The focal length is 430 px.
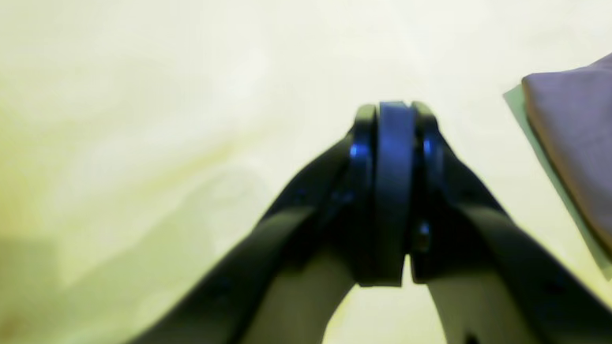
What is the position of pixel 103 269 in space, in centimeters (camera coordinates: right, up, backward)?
(-7.1, -3.5, -17.2)

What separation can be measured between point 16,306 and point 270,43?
5.94 inches

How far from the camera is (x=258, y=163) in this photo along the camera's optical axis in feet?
0.666

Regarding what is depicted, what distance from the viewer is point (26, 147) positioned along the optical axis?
179 mm

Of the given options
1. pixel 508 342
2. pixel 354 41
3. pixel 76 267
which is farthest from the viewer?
pixel 354 41

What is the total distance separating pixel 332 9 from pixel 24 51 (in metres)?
0.148

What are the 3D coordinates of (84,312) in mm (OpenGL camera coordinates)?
(-74, -48, -165)

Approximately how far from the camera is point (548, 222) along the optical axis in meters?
0.250

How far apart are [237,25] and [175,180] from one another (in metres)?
0.088

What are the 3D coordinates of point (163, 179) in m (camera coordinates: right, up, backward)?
(-0.056, -0.003, -0.189)

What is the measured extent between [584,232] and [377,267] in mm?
231

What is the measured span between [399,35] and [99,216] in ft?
0.618

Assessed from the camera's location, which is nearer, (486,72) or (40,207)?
(40,207)

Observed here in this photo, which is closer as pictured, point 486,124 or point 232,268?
point 232,268

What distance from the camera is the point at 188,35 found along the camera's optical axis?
216 millimetres

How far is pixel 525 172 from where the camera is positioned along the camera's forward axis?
0.850 ft

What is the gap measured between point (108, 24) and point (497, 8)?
26.5 centimetres

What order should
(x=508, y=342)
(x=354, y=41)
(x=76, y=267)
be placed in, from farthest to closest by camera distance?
(x=354, y=41), (x=76, y=267), (x=508, y=342)

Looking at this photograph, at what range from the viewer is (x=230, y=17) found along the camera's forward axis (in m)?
0.227

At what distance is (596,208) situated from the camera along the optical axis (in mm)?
257

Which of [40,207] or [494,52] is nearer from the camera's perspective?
[40,207]

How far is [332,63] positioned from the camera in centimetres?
23.7

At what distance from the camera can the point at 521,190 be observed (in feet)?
0.827
